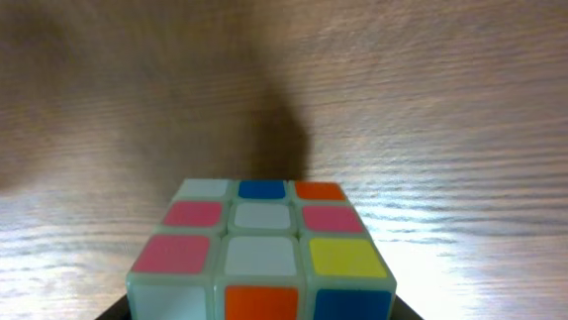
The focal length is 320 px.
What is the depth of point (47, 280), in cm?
17.3
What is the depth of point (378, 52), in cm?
11.6
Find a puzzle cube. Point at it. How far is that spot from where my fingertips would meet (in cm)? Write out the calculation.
Where the fingertips would meet: pixel (247, 295), depth ≈ 9.5 cm
Puzzle cube: pixel (258, 271), depth ≈ 6.9 cm
Forward = object depth - fingertip depth = 6.9 - 9.5 = -2.6 cm
Right of the fingertips ≈ 0.2 cm
Down from the fingertips ≈ -1.4 cm
Total distance = sqrt(forward^2 + right^2 + down^2) = sqrt((-2.6)^2 + 0.2^2 + (-1.4)^2) = 3.0 cm
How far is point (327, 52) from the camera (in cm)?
11.8
